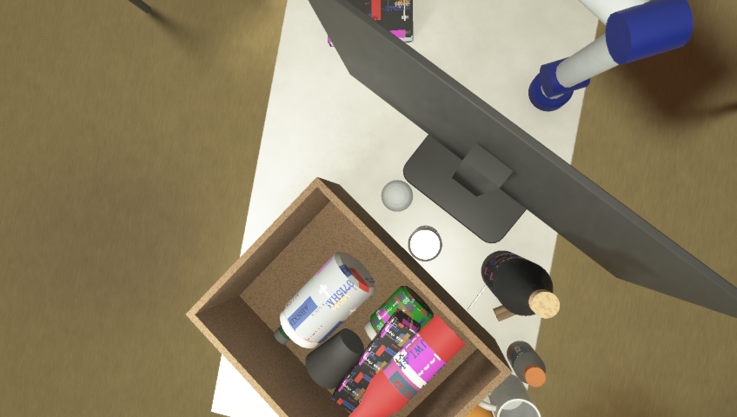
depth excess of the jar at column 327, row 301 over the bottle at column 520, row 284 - 11 centimeters
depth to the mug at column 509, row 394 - 71 centimeters
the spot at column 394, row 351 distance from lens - 71 centimeters
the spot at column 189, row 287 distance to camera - 160 centimeters
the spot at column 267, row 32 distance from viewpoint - 157 centimeters
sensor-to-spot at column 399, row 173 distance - 83 centimeters
